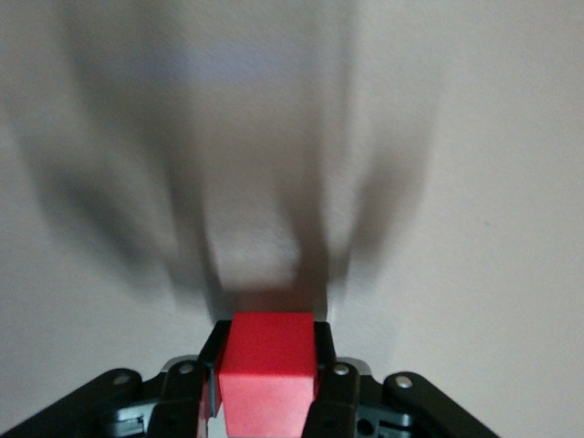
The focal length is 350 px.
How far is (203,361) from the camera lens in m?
0.124

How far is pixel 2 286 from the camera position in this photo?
14.3 cm

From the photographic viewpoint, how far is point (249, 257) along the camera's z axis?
0.139 meters

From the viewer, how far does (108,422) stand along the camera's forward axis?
0.100 meters

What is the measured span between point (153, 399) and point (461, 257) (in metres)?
0.122

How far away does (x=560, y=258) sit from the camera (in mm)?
142

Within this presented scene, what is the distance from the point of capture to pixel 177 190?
125 mm

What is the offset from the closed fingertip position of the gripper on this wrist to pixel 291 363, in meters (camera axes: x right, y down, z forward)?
(0.009, -0.013, -0.040)

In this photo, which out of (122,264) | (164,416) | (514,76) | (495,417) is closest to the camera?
(164,416)

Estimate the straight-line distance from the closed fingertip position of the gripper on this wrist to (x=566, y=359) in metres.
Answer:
0.141

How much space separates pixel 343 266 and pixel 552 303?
9.5 cm

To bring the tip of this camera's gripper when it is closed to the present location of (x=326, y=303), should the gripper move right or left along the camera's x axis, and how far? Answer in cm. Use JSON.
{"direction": "right", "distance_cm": 2.4}

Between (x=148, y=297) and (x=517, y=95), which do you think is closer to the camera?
(x=517, y=95)

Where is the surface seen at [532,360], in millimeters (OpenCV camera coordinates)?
(115, 67, 169)

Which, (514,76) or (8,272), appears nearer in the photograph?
(514,76)

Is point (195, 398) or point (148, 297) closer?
point (195, 398)

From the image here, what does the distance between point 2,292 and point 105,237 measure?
0.054m

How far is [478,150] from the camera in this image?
12.1 cm

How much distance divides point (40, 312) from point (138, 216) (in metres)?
0.068

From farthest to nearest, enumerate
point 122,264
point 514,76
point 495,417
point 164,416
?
point 495,417 > point 122,264 > point 514,76 > point 164,416

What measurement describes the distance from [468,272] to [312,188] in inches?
2.94

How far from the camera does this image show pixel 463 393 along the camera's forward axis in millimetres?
179

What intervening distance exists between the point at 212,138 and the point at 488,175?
0.097m

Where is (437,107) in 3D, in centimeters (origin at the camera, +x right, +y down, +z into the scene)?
(4.6, -3.7, 11.4)

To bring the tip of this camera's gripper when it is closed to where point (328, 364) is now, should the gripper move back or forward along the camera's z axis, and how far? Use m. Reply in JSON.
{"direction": "back", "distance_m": 0.043}

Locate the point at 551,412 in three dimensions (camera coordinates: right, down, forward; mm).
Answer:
(137, 101, 188)

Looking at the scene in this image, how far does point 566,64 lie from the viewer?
0.108m
